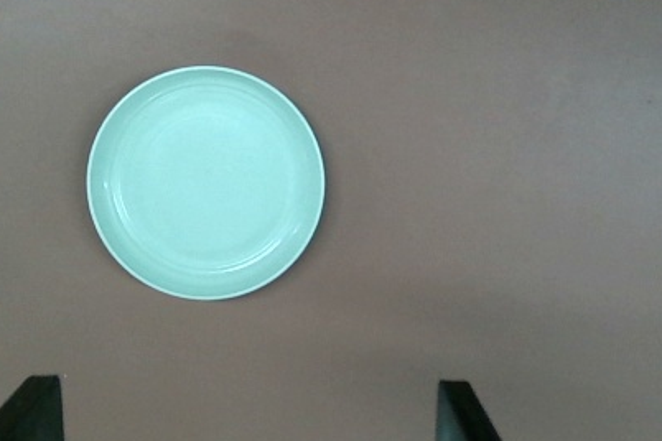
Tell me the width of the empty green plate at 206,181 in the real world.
7.9 inches

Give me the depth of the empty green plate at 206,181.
21.8 inches

